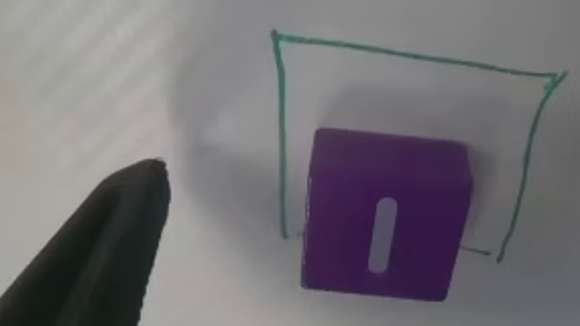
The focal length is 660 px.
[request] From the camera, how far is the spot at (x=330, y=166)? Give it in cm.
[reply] about 11.9 cm
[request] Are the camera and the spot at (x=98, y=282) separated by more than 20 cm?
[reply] no
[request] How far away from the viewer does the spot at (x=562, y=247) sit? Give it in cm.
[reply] about 13.8 cm
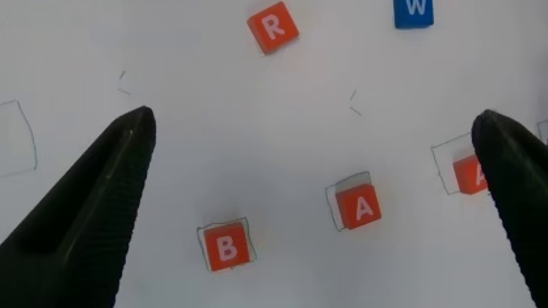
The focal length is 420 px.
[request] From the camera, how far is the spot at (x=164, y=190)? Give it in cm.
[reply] about 32.3 cm
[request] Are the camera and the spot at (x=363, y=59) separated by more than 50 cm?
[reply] no
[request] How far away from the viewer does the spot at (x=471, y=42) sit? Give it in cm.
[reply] about 38.6 cm
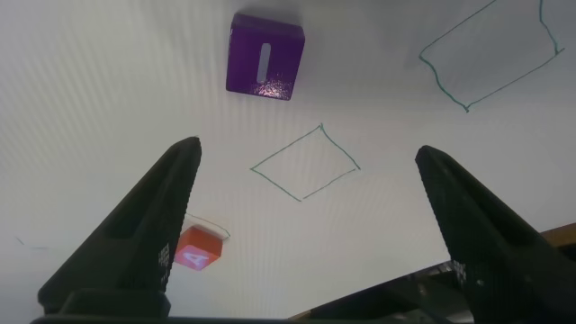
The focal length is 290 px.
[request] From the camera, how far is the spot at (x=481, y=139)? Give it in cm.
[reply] about 17.3 cm
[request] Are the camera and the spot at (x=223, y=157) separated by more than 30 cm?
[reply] no
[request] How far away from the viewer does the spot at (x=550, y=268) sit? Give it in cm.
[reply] about 7.1 cm
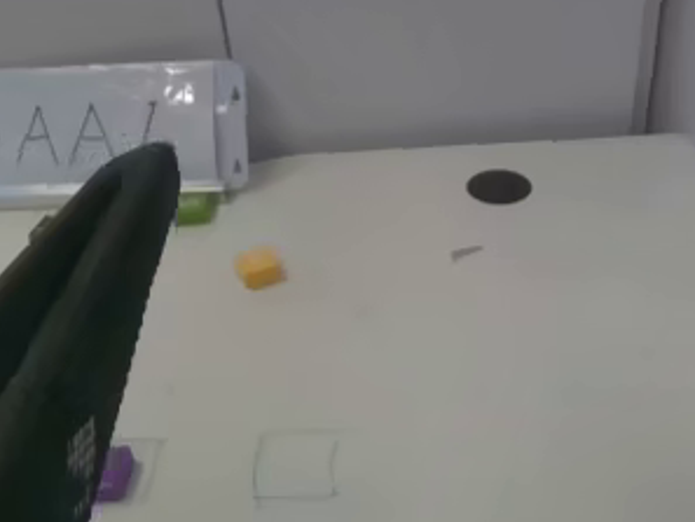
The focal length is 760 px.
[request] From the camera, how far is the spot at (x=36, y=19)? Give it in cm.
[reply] about 70.6 cm
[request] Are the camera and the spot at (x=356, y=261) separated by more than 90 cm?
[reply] no
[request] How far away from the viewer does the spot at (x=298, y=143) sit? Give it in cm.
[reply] about 77.8 cm
